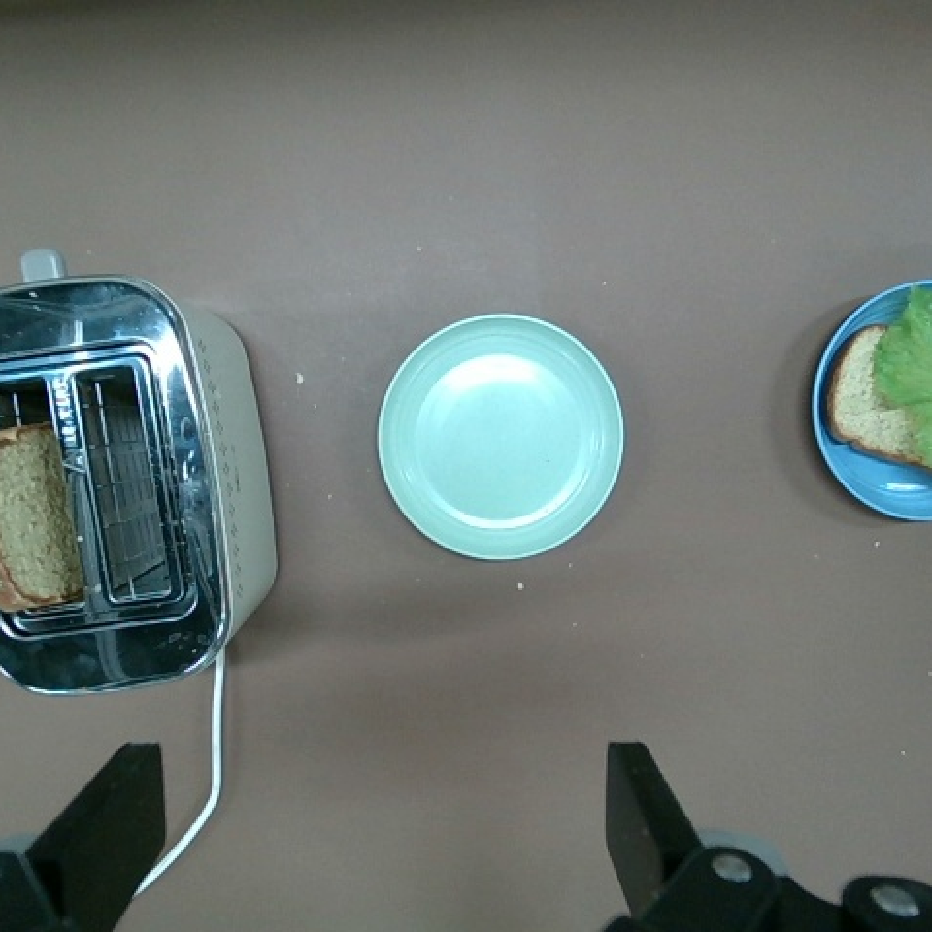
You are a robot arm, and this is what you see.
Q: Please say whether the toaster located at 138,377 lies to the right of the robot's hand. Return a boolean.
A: false
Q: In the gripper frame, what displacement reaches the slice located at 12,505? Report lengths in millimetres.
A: It's 226 mm to the left, 22 mm up and 255 mm forward in the gripper's frame.
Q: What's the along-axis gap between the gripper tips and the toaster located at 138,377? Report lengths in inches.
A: 11.0 in.
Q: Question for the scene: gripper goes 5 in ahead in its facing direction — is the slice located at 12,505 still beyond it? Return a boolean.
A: true
